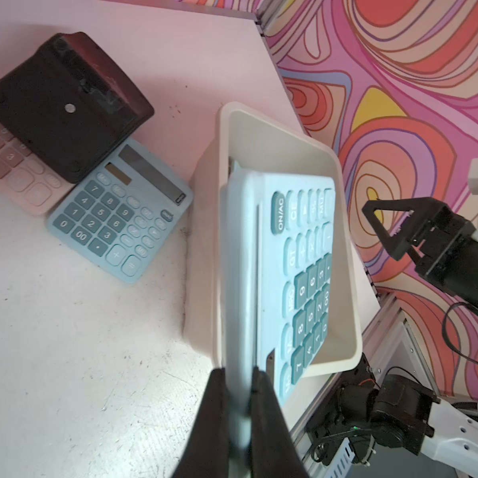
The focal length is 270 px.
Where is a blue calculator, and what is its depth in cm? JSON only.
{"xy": [119, 213], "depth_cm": 33.3}
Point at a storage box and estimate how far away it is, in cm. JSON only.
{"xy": [251, 140], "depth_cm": 37.6}
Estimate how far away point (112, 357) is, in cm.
31.5
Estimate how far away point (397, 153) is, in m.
0.568
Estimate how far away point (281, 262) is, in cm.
10.4
